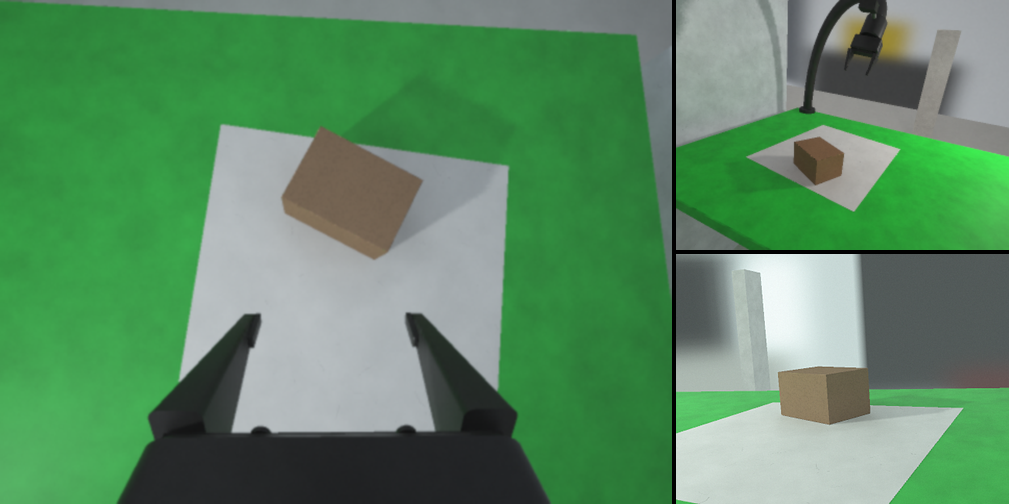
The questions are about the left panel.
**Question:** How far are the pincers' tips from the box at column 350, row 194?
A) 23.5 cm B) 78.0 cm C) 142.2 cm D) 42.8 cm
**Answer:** A

